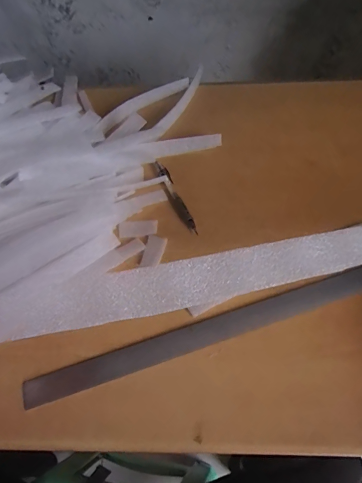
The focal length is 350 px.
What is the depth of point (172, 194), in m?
0.514
